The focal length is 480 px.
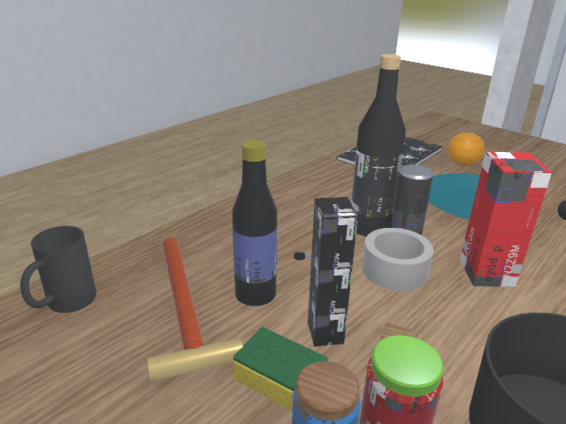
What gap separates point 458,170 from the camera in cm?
110.9

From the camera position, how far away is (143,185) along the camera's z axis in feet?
8.451

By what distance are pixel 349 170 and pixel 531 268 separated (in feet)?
1.463

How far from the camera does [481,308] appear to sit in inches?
27.00

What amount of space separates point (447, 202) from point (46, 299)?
72.5 cm

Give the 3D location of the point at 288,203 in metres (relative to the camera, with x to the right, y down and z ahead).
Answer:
(0.011, -0.017, 0.951)

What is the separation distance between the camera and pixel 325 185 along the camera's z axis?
1023 millimetres

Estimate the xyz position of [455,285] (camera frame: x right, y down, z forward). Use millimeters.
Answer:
(261, 112, 731)

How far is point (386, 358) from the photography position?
1.507 ft

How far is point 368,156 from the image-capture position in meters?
0.781

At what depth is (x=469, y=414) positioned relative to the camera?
52.9 centimetres

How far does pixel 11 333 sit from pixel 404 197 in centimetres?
59.5

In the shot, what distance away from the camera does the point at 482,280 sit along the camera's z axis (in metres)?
0.725

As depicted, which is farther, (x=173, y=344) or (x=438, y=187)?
(x=438, y=187)

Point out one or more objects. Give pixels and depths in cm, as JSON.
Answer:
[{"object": "jar", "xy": [325, 395], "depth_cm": 41.9}, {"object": "mug", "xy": [60, 270], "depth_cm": 62.9}, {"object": "bottle", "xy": [255, 230], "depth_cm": 62.1}]

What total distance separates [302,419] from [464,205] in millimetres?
656

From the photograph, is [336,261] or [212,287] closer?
[336,261]
